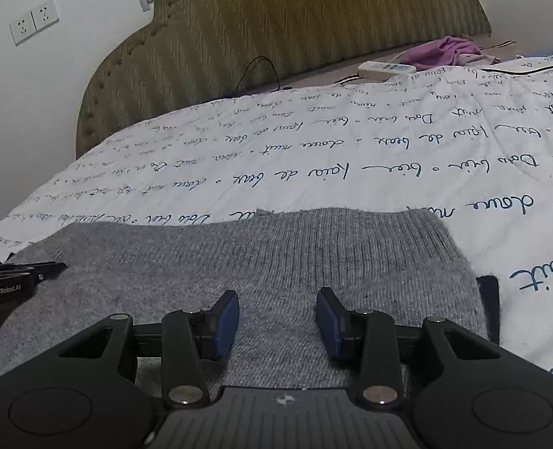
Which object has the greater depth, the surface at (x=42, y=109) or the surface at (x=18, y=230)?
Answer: It's the surface at (x=42, y=109).
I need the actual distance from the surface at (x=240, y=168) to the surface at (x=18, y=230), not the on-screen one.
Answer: ~40.5 cm
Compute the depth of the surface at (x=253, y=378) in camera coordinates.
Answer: Depth: 11.7 cm.
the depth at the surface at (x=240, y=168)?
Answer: About 36.8 cm.
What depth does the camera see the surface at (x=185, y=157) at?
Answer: Close to 46.0 cm.
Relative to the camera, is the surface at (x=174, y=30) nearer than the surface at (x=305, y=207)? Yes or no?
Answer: No.
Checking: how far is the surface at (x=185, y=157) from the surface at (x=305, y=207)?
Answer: It comes to 26.4 cm.
